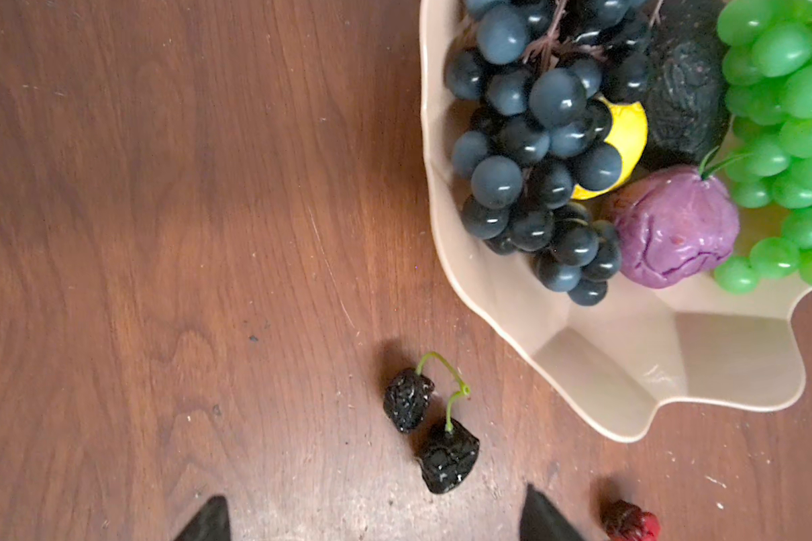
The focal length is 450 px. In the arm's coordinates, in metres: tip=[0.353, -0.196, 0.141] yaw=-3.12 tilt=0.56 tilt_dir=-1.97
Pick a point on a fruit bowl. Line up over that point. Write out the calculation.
Fruit bowl: pixel (691, 343)
Spot straight below the gripper: (308, 380)
Gap right in the image ≈ 0.185 m
Gap up in the image ≈ 0.015 m
Image right, in the arm's axes = (cos(yaw), sin(yaw)) = (cos(-3.12), sin(-3.12)) = (-1.000, -0.022)
Image up, in the arm's axes = (-sin(yaw), cos(yaw)) = (0.022, -1.000)
Move = gap right × image right + gap up × image up = 0.185 × (-1.000, -0.022) + 0.015 × (0.022, -1.000) = (-0.185, -0.019) m
New position = tip + move = (0.353, -0.196) + (-0.185, -0.019) = (0.168, -0.215) m
Length of the move = √((-0.185)² + (-0.019)²) = 0.186 m
Lined up already (within 0.02 m)? 0.186 ≥ 0.02, so no
